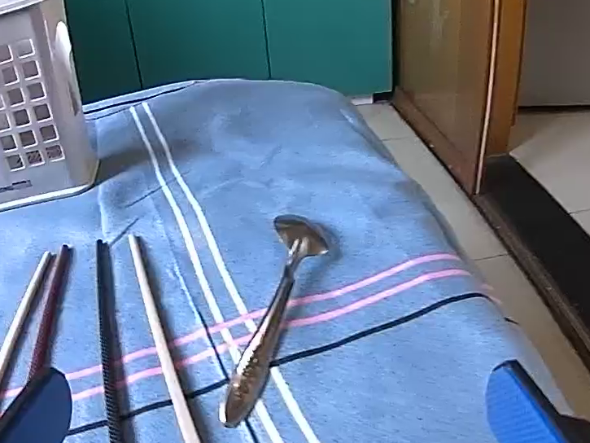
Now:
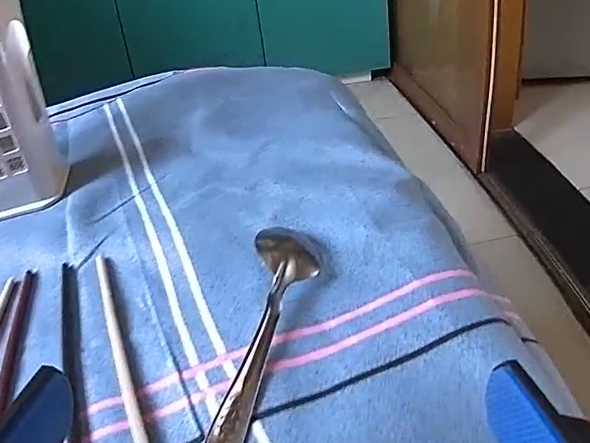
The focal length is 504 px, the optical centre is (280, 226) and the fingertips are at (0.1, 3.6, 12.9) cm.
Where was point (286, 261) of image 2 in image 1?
[300, 239]
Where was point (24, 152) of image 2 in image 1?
[63, 142]
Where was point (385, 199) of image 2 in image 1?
[385, 196]
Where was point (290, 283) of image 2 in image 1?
[303, 258]
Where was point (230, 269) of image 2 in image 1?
[250, 247]
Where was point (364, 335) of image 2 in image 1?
[365, 302]
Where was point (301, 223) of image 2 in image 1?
[311, 213]
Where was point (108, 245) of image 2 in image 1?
[139, 226]
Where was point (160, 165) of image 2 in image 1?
[184, 162]
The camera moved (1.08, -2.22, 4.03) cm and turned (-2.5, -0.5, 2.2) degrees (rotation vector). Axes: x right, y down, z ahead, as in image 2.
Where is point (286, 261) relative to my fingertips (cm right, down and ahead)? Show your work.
Same point in image 1: (300, 239)
Lens distortion: small
Corrected for the turn = (300, 239) rotated by (2.5, 0.5, -2.2) degrees = (304, 216)
Parallax in y = 216 − 261 = -45 px
Pixels from centre = 216 − 226 = -10 px
Depth = (focal length × move down − pixels from centre × move ahead) ÷ parallax = (504 × (-2.22) − (-10) × 4.03) ÷ (-45) = (-1118.88 − (-40.3)) ÷ (-45) = -1078.58 ÷ (-45) = 24.0 cm
Right of the camera = (x − centre x) × depth ÷ focal length = (286 − 280) × 24.0 ÷ 504 = 0.3 cm
Down from the camera = (y − centre y) × depth ÷ focal length = (261 − 226) × 24.0 ÷ 504 = 1.7 cm
From the fingertips = (right, down, depth) − fingertips = (0.3, 1.7, 24.0) − (0.1, 3.6, 12.9) = (0.2, -1.9, 11.1) cm
Between the fingers? no
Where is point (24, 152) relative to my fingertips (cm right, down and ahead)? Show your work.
Same point in image 1: (63, 142)
Lens distortion: too large to triangulate
Depth by eye ≈ 31.0 cm
Right of the camera ≈ -17.5 cm
Down from the camera ≈ -5.0 cm
From the fingertips = (right, down, depth) − fingertips = (-17.5, -5.0, 31.0) − (0.1, 3.6, 12.9) = (-17.6, -8.6, 18.1) cm
Between the fingers? no
